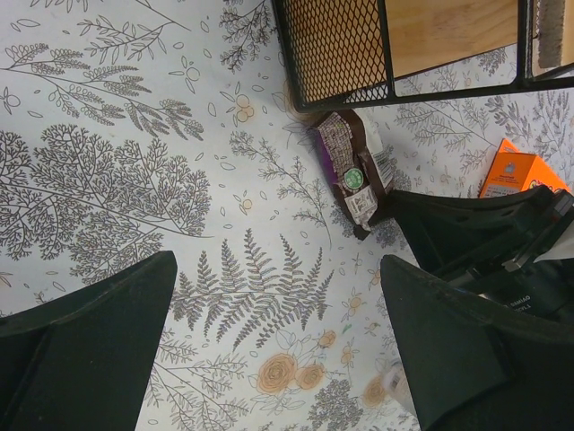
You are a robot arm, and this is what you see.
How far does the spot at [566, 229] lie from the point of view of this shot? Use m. Roughly 0.218 meters.
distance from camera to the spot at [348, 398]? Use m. It's roughly 0.370 meters from the lens.
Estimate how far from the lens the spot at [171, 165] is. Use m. It's 0.227 meters away.
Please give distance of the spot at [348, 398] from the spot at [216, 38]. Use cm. Around 35.7 centimeters, point to point.
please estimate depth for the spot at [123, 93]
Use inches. Estimated at 8.0 inches.
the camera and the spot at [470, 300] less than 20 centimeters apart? Yes.
